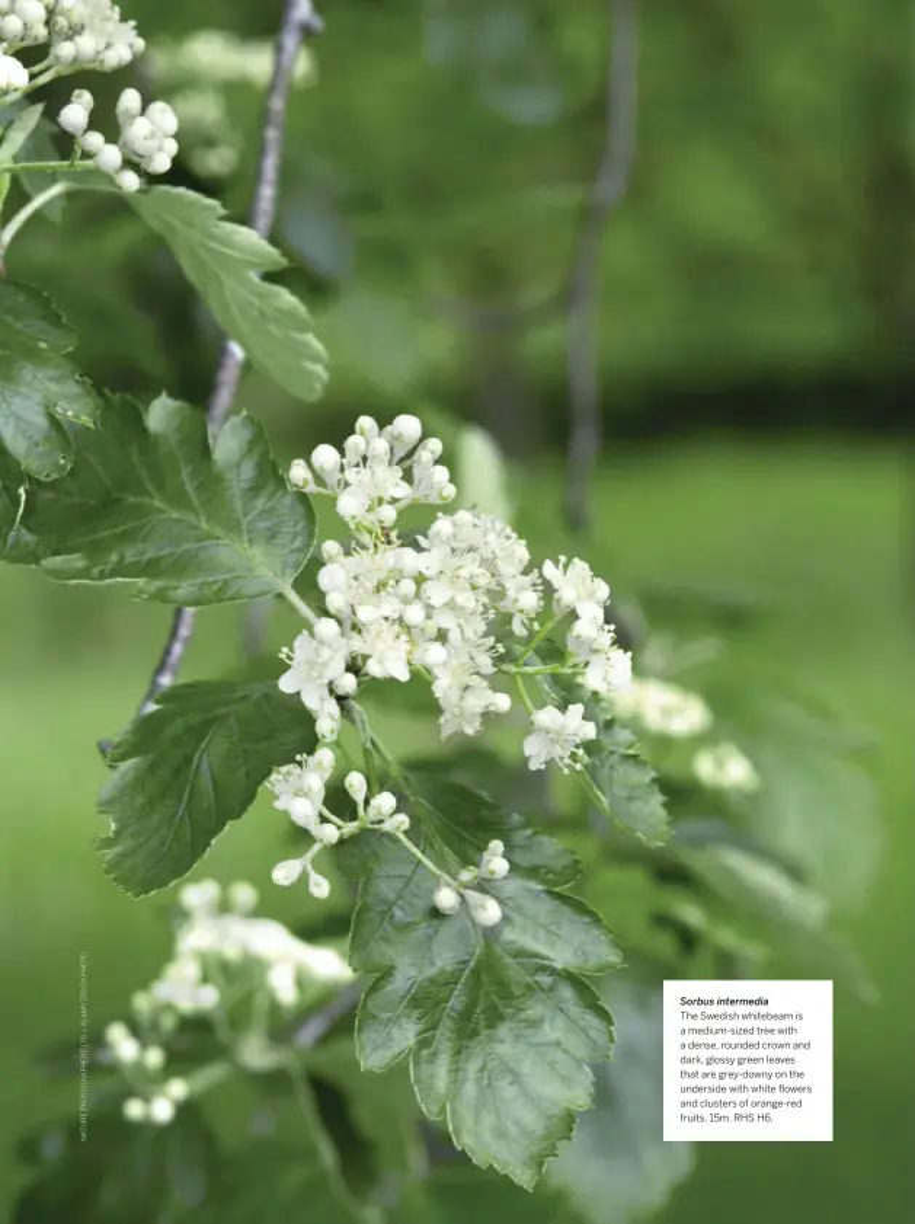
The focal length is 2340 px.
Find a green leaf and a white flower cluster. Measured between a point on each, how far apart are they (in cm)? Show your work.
Green leaf: at (482, 981), depth ~ 47.8 cm
White flower cluster: at (431, 633), depth ~ 47.1 cm
Difference in the image plane ~ 7.2 cm
Depth difference = 47.8 - 47.1 = 0.7 cm
Total distance = sqrt(difference in the image plane**2 + depth difference**2) = sqrt(7.2**2 + 0.7**2) = 7.2 cm
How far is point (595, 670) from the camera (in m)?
0.48
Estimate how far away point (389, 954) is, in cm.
47.9
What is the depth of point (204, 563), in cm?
49.6
